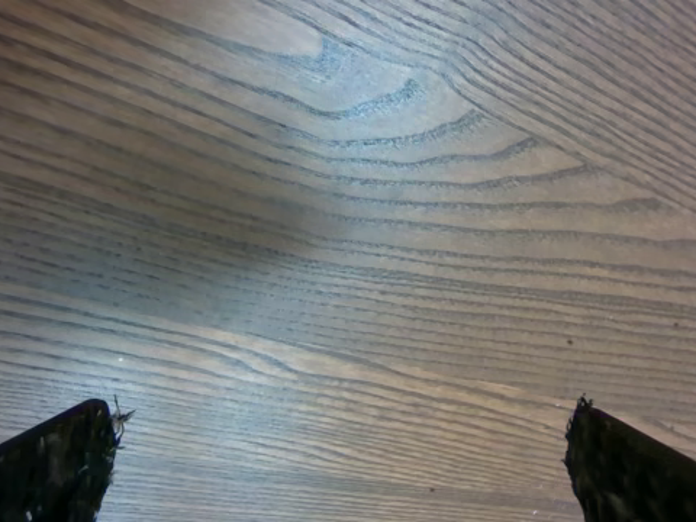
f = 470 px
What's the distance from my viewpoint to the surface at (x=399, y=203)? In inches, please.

approximately 7.8 inches

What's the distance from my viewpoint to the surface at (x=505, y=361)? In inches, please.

approximately 9.8 inches

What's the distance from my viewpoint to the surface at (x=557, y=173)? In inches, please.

approximately 8.4 inches

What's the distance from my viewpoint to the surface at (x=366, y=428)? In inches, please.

approximately 9.5 inches

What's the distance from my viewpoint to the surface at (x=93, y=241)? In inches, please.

approximately 6.8 inches

